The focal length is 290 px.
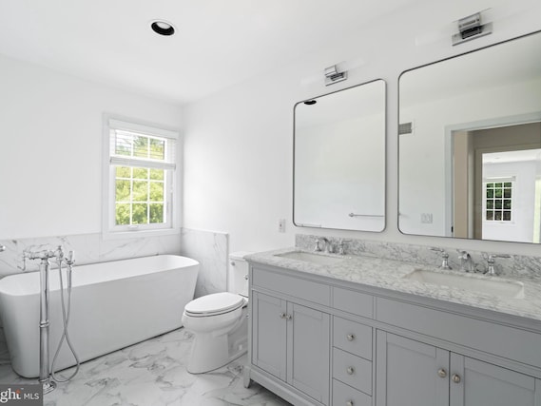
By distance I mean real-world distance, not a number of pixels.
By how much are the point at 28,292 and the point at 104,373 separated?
89 centimetres

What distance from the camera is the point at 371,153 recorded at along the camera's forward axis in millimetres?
2036

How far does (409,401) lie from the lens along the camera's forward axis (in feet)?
4.18

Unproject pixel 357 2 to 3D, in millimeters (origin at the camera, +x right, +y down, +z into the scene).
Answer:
(549, -1267, 1820)

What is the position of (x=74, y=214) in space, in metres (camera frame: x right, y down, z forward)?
(-1.99, 0.12, 3.05)

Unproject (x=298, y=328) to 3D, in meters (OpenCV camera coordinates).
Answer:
(0.17, 0.74, 1.72)

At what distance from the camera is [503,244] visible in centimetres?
151

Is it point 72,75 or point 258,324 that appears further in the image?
point 72,75

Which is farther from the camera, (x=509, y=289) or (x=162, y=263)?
(x=162, y=263)

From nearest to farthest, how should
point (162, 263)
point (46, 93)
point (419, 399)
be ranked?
1. point (419, 399)
2. point (46, 93)
3. point (162, 263)

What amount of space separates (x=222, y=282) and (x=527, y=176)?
9.06 ft

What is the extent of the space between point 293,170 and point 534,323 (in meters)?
1.83

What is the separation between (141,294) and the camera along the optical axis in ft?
8.90

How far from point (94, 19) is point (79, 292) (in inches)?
79.8

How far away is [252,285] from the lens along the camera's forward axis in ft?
6.61

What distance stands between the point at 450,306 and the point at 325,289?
2.00 ft

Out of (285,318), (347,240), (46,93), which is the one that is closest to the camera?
(285,318)

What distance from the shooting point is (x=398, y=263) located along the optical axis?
1777 millimetres

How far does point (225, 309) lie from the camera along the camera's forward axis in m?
2.26

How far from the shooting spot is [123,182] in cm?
345

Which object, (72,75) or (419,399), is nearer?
(419,399)

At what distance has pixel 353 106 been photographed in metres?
2.13

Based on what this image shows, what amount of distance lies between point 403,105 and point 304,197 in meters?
1.01
